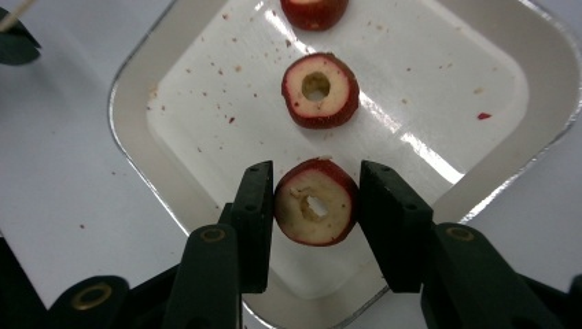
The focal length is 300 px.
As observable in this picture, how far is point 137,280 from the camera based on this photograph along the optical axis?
0.156 meters

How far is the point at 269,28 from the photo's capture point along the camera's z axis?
13.9 cm

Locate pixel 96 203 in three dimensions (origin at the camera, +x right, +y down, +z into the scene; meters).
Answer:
(-0.107, 0.021, 0.165)

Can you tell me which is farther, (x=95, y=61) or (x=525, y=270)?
(x=95, y=61)

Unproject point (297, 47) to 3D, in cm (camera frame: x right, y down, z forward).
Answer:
(0.3, -5.4, 13.5)

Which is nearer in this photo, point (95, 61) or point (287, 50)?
point (287, 50)

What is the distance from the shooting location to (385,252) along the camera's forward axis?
0.080 m

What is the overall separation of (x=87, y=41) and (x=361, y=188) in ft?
0.587

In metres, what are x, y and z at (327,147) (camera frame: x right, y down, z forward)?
(0.016, -0.008, 0.129)

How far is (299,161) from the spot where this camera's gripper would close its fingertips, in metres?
0.023

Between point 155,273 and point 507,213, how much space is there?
0.530 ft

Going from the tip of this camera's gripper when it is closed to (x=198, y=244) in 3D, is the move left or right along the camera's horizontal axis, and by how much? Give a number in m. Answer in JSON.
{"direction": "left", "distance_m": 0.029}

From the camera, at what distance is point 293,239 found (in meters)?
0.093

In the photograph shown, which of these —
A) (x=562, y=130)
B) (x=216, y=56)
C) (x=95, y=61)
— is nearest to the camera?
(x=562, y=130)

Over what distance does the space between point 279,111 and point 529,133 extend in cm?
9.5

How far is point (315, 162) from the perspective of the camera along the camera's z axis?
9.2cm

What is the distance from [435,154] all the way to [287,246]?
2.87 inches

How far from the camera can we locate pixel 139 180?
0.519 feet

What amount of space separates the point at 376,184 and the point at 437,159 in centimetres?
4.8

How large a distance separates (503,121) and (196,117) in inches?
5.19

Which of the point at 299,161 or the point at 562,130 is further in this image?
the point at 299,161

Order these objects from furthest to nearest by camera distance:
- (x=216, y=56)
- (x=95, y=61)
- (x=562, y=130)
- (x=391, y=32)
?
(x=95, y=61) → (x=216, y=56) → (x=391, y=32) → (x=562, y=130)

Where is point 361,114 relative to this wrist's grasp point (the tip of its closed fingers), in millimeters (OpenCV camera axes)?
(21, -30, 14)

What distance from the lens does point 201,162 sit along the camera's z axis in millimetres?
146

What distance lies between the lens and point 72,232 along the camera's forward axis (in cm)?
16.8

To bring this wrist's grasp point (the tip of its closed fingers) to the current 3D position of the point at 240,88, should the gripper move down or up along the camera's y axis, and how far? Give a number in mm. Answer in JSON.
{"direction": "up", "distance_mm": 45}

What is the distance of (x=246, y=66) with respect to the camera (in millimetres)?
141
